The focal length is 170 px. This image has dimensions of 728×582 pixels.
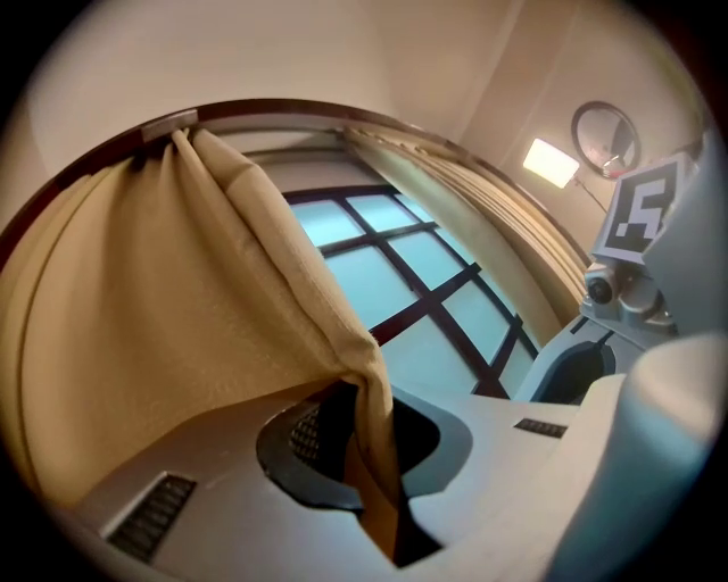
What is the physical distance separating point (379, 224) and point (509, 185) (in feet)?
4.831

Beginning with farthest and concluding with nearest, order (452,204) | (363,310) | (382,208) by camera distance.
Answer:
(382,208) > (452,204) > (363,310)

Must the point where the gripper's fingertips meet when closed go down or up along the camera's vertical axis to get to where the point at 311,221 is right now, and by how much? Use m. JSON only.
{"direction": "up", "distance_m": 0.263}

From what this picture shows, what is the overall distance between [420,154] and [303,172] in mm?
899

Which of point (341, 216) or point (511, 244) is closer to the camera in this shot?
point (511, 244)

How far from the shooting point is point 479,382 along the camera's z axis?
0.340 metres

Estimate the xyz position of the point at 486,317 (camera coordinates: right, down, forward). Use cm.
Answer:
(39.1, 9.3, 47.0)

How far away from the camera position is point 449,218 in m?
0.524

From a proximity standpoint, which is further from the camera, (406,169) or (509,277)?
(406,169)

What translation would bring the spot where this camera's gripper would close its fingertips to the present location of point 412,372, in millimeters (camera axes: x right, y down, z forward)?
(94, 118, 213)

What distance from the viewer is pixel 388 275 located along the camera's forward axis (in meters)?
0.454

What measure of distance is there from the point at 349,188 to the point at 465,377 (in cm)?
78.8

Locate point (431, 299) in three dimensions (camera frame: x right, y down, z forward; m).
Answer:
(0.189, 0.030, 0.448)

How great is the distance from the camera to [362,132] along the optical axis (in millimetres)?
756

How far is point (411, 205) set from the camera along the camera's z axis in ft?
2.483

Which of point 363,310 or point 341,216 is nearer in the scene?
point 363,310

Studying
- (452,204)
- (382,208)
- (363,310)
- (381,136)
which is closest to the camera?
(363,310)

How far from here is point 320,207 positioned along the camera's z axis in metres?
0.556

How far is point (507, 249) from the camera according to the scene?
0.400 metres

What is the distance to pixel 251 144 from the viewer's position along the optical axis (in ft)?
1.876

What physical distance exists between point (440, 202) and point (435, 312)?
38.6 centimetres

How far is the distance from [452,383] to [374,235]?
0.464 m

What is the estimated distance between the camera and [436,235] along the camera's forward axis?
654 mm

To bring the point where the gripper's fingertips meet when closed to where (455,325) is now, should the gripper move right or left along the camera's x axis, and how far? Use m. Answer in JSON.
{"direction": "right", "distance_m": 0.241}

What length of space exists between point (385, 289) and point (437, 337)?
17.4cm

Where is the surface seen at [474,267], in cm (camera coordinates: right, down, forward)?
(44.6, -8.2, 60.8)

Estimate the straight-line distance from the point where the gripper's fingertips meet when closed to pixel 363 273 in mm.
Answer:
338
